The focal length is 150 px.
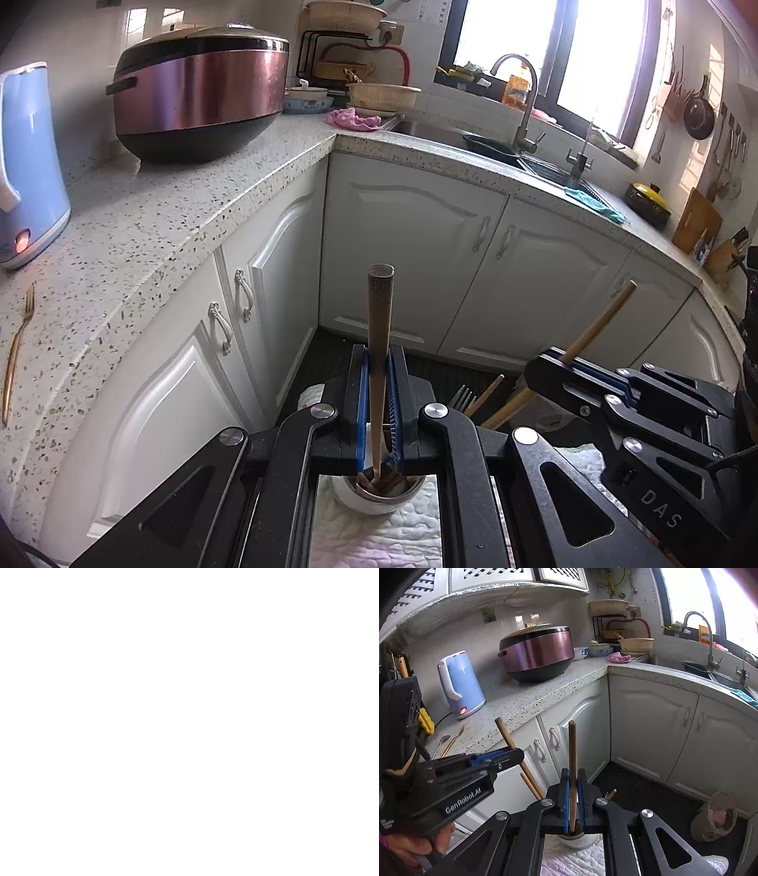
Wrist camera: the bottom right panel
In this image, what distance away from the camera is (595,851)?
28.3 cm

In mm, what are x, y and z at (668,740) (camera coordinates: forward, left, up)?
(637, -510, -22)

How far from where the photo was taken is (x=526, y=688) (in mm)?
543

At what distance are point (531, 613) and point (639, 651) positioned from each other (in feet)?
2.386

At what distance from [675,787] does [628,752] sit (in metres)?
0.431

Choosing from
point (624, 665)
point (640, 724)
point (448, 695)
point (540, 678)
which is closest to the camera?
point (448, 695)

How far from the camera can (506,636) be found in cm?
44.7

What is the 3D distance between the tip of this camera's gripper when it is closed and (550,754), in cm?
43.4

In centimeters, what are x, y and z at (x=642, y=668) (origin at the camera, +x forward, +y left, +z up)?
(52.7, -31.4, 29.3)

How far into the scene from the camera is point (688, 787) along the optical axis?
658mm

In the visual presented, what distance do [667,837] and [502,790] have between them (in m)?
0.487

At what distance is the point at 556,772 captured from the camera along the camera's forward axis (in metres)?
0.618

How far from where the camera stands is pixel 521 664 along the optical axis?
18.90 inches

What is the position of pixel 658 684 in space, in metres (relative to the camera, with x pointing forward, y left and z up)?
(0.522, -0.384, 0.224)

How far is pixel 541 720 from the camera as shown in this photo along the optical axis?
466 mm

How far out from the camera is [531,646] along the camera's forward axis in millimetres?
427

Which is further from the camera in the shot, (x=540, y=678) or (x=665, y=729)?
(x=665, y=729)

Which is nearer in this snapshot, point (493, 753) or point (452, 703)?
point (493, 753)

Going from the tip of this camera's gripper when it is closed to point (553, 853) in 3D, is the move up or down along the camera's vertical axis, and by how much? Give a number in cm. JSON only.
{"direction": "down", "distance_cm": 27.2}

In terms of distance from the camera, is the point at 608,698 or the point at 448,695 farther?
the point at 608,698

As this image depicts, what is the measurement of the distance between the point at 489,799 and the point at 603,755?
752 millimetres

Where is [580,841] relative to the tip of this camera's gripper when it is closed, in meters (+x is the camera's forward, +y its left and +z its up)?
(0.118, -0.021, -0.184)

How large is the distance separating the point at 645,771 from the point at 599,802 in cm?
95.0

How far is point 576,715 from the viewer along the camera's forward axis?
59.8cm

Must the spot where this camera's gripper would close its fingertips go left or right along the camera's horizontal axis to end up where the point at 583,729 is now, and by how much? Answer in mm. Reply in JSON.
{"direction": "right", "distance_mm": 62}

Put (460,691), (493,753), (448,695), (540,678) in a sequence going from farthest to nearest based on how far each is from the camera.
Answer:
(540,678), (460,691), (448,695), (493,753)

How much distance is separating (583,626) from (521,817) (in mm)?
1192
